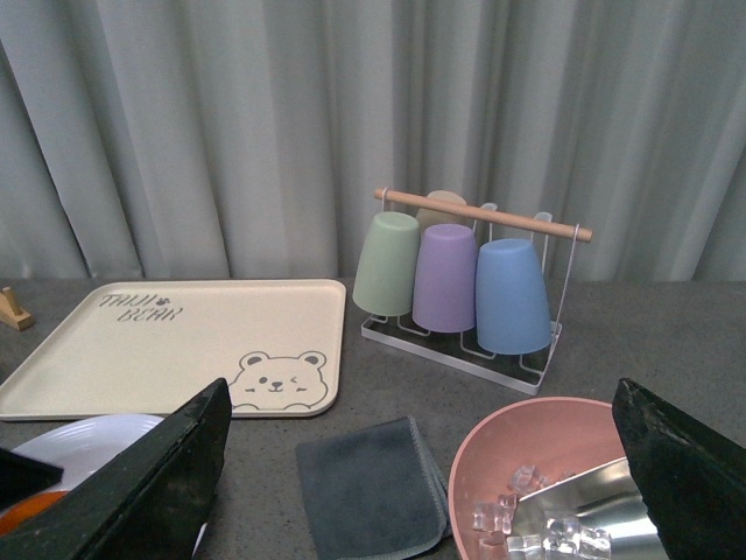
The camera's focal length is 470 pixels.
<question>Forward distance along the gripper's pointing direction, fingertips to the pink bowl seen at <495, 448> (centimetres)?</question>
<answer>18.2</answer>
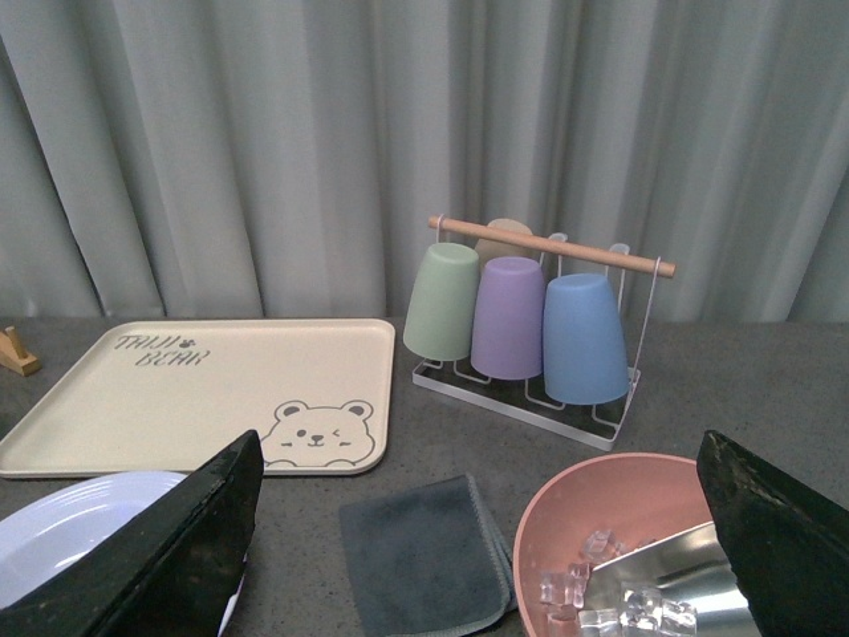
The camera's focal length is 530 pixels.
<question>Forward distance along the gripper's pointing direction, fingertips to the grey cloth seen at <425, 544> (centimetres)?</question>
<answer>20.1</answer>
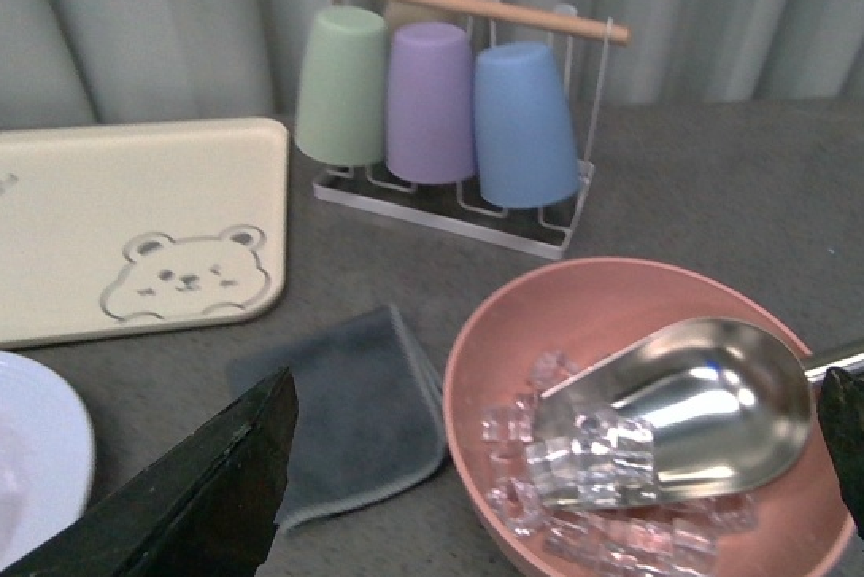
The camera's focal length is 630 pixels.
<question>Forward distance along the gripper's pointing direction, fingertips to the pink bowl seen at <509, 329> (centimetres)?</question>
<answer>22.0</answer>
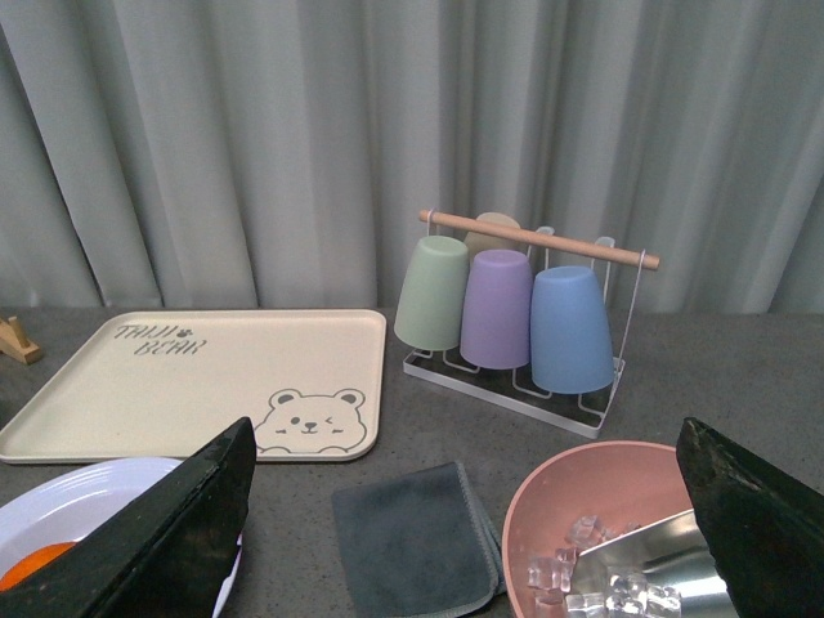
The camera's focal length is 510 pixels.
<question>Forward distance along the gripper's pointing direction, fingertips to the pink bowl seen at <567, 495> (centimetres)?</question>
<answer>18.6</answer>
